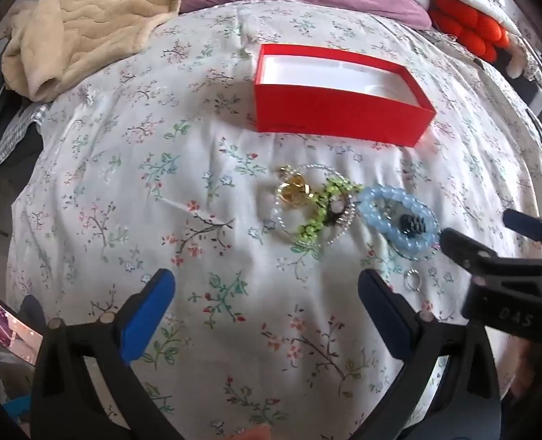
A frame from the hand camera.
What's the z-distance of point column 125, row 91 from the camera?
I'd estimate 250 mm.

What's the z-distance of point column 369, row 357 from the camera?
I'd estimate 118 mm.

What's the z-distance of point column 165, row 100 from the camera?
I'd estimate 219 mm.

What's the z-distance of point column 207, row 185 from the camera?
I'd estimate 171 mm.

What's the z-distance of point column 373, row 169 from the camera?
I'd estimate 182 mm.

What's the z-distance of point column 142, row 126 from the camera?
I'd estimate 204 mm.

